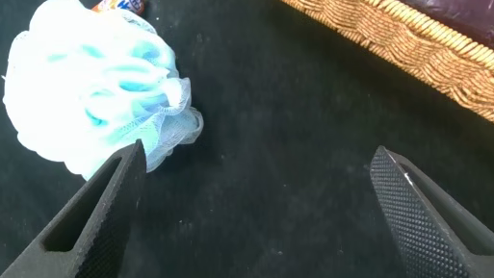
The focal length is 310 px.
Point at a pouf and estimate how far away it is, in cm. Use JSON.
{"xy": [92, 81], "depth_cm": 20.4}
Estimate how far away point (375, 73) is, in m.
0.250
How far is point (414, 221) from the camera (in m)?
0.096
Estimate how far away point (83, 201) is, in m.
0.091
